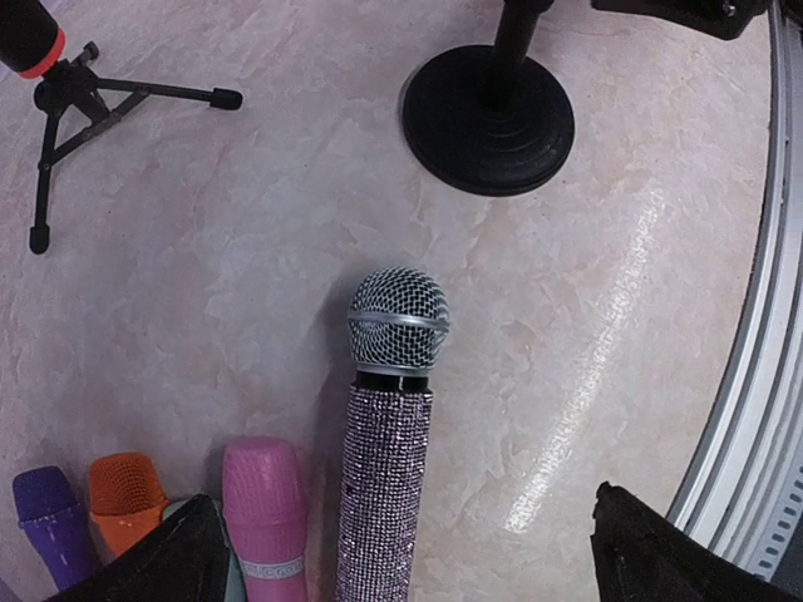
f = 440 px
Measuring x from the photo's centre, increasing to the right, is the pink microphone's horizontal error negative or positive?
Negative
Which direction in the picture, left or right, would the pink microphone travel if it were pushed directly toward the gripper?
Right
